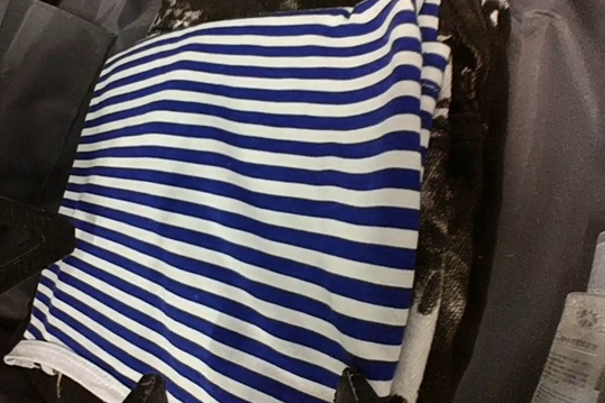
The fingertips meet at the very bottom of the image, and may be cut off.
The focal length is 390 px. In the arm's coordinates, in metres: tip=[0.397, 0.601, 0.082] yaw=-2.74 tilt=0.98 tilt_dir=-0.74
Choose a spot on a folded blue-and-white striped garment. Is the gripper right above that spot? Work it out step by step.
Folded blue-and-white striped garment: pixel (263, 207)
Going straight down, the gripper lands at: (274, 388)
Gap right in the image ≈ 0.000 m
Gap up in the image ≈ 0.056 m
Image right, in the arm's axes = (cos(yaw), sin(yaw)) = (cos(-2.74), sin(-2.74)) = (-0.920, -0.391)
Image up, in the arm's axes = (-sin(yaw), cos(yaw)) = (0.391, -0.920)
Move = gap right · image right + gap up · image up = 0.000 · (-0.920, -0.391) + 0.056 · (0.391, -0.920) = (0.022, -0.052) m
Target = tip + move = (0.397, 0.601) + (0.022, -0.052) = (0.419, 0.549) m
Distance to move = √(0.022² + (-0.052)²) = 0.056 m
Lined up (within 0.02 m)? 0.056 ≥ 0.02, so no
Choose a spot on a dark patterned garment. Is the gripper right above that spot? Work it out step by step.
Dark patterned garment: pixel (454, 218)
Going straight down, the gripper lands at: (274, 388)
Gap right in the image ≈ 0.056 m
Gap up in the image ≈ 0.044 m
Image right, in the arm's axes = (cos(yaw), sin(yaw)) = (cos(-2.74), sin(-2.74)) = (-0.920, -0.391)
Image up, in the arm's axes = (-sin(yaw), cos(yaw)) = (0.391, -0.920)
Move = gap right · image right + gap up · image up = 0.056 · (-0.920, -0.391) + 0.044 · (0.391, -0.920) = (-0.034, -0.062) m
Target = tip + move = (0.397, 0.601) + (-0.034, -0.062) = (0.363, 0.539) m
Distance to move = √((-0.034)² + (-0.062)²) = 0.071 m
Lined up (within 0.02 m)? 0.071 ≥ 0.02, so no
